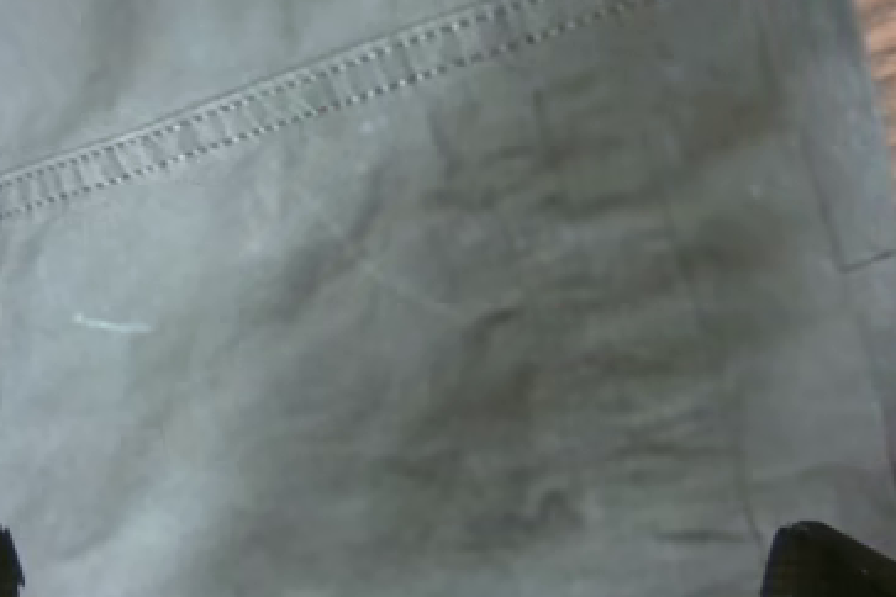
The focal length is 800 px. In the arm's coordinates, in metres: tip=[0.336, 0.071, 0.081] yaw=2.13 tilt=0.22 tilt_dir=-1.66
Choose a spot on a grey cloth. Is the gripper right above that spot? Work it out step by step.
Grey cloth: pixel (393, 349)
Going straight down, the gripper lands at: (463, 309)
Error right in the image ~ -0.016 m
Error up in the image ~ -0.010 m
Image right, in the arm's axes = (cos(yaw), sin(yaw)) = (cos(2.13), sin(2.13)) = (-0.531, 0.848)
Image up, in the arm's axes = (-sin(yaw), cos(yaw)) = (-0.848, -0.531)
Move = error right * image right + error up * image up = -0.016 * (-0.531, 0.848) + (-0.010) * (-0.848, -0.531) = (0.017, -0.008) m
Target = tip + move = (0.336, 0.071) + (0.017, -0.008) = (0.353, 0.063) m
Length of the move = sqrt(0.017**2 + (-0.008)**2) = 0.019 m
Lined up (within 0.02 m)? 0.019 < 0.02, so yes
